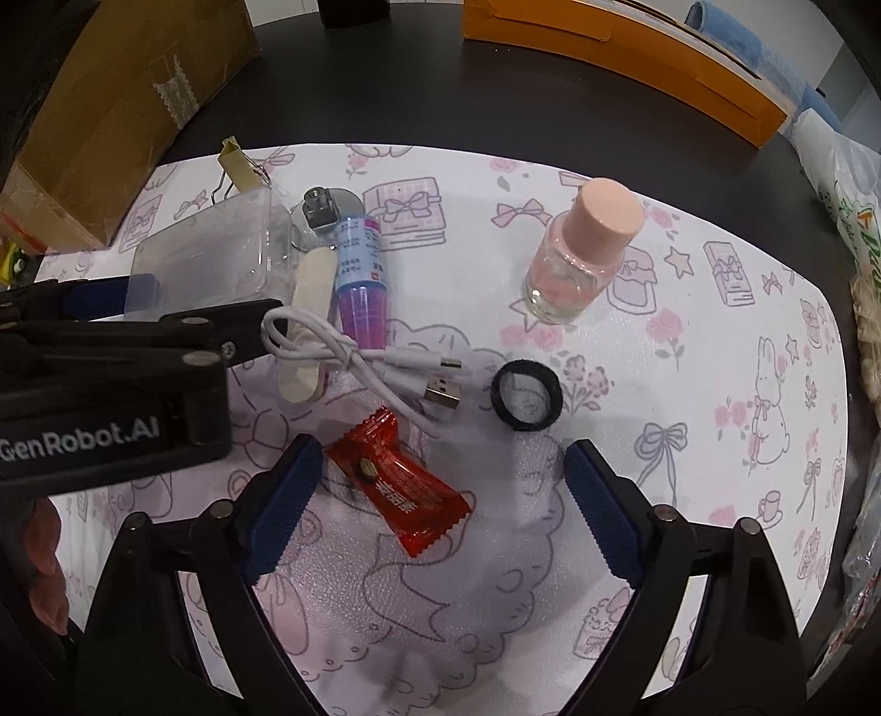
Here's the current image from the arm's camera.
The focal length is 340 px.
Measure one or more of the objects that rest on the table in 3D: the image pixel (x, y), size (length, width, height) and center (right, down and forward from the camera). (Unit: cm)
pink glass bottle: [581, 250]; [2.4, 2.4, 6.0]; [4.3, -3.0, 10.4] cm

